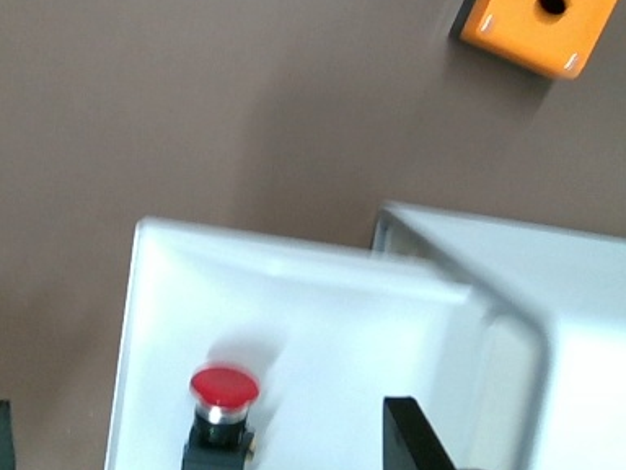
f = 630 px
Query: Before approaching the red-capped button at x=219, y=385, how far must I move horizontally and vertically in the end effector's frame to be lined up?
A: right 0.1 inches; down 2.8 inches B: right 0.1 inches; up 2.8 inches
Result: A
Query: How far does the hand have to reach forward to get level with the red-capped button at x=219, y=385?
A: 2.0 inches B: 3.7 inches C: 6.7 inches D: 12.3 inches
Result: C
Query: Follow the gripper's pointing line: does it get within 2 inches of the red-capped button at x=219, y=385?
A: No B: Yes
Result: A
